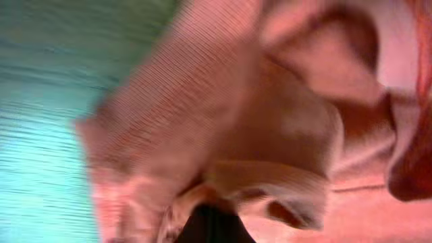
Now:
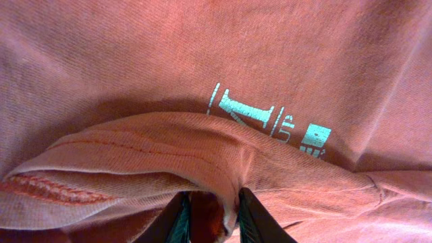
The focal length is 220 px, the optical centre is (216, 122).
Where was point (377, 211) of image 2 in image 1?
out of view
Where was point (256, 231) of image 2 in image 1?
on the gripper
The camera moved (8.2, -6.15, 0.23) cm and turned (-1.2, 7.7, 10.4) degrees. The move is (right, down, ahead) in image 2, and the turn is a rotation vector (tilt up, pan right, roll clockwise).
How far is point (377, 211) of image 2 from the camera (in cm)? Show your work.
Match in image 1: out of view, so can't triangulate
Depth by eye ~ 14.0 cm
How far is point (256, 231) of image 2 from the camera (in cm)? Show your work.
Match in image 1: it moves with the camera, so can't triangulate
Depth by eye ~ 6.2 cm
